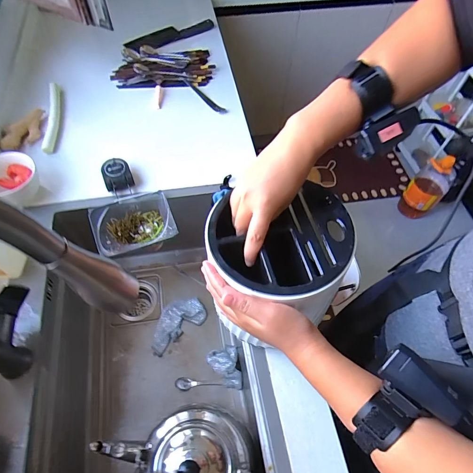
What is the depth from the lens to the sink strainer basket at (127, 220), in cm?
66.3
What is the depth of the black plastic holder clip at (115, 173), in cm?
68.5
